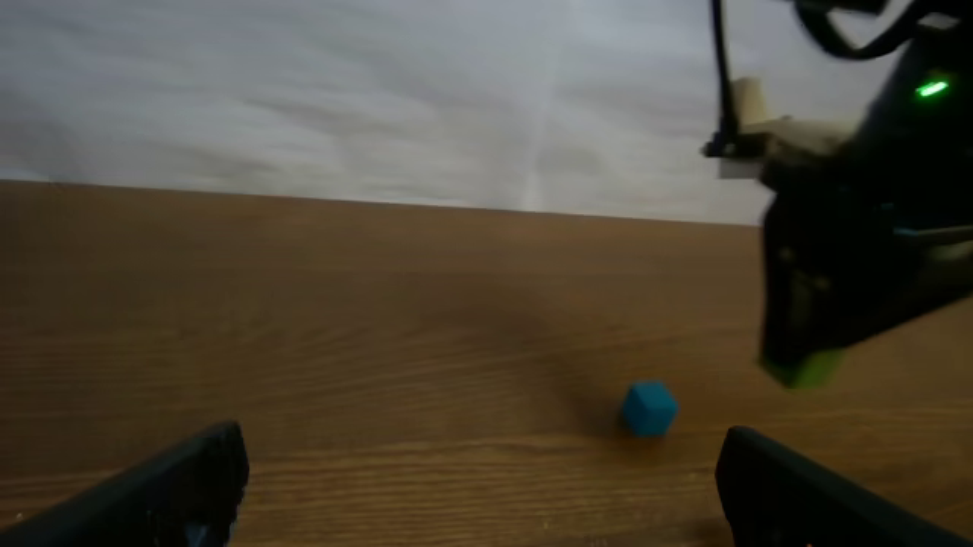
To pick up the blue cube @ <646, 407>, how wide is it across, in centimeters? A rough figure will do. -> 4
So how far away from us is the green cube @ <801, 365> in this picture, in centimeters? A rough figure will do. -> 25
